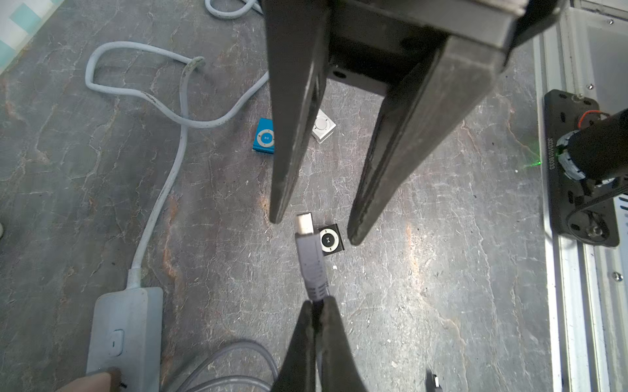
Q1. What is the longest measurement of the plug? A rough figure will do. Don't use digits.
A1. three centimetres

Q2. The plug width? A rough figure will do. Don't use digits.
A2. one centimetre

